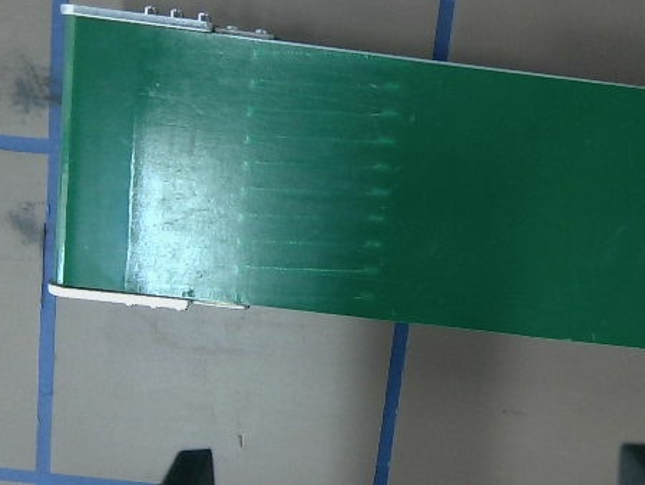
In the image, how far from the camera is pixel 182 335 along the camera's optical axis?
1.538 feet

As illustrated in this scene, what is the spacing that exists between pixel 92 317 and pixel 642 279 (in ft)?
1.175

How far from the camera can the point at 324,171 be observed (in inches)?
14.69

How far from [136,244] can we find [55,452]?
7.99 inches

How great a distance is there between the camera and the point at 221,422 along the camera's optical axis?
48.2 centimetres

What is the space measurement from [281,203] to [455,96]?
11.4 cm

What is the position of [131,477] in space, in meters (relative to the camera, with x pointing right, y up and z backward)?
(-0.138, -0.169, -0.493)

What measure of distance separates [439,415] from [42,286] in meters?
0.290

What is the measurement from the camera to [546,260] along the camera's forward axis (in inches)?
14.90

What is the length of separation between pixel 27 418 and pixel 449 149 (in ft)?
1.150

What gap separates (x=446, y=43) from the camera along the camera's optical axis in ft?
1.379

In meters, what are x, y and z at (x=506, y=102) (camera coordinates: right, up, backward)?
(0.102, 0.078, -0.361)

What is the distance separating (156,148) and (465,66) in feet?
0.579

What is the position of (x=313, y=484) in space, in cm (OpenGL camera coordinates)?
(-0.6, -17.6, -49.0)

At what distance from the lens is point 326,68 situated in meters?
0.360

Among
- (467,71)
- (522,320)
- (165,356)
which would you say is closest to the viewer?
(467,71)

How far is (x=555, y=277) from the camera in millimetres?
380

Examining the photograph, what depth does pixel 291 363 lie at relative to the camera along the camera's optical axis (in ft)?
1.543

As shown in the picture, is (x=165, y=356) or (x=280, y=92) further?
(x=165, y=356)

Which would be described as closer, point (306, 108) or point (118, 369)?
point (306, 108)

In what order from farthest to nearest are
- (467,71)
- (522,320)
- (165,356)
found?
(165,356) > (522,320) > (467,71)

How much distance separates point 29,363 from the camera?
0.477 meters
